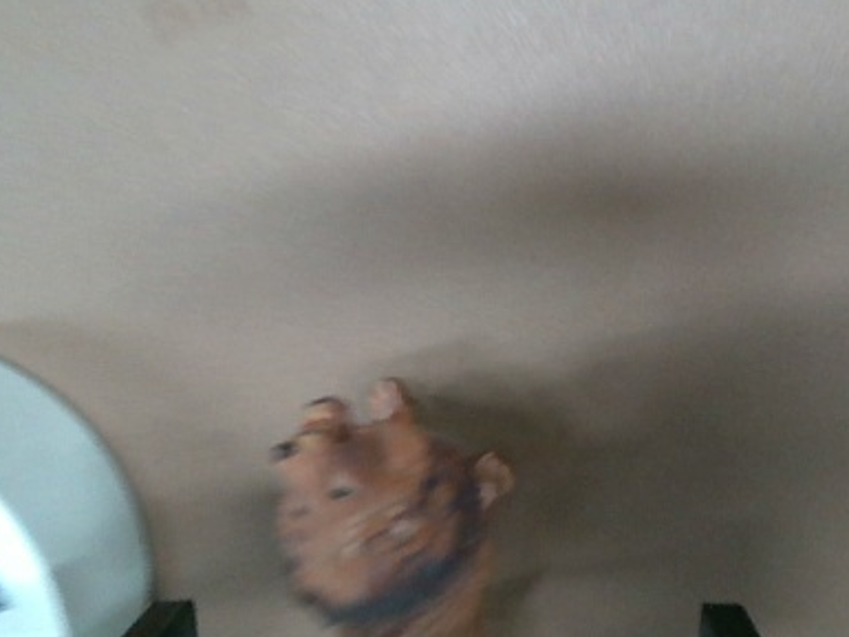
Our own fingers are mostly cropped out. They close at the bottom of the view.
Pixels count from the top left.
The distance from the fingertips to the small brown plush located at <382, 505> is 4 cm.
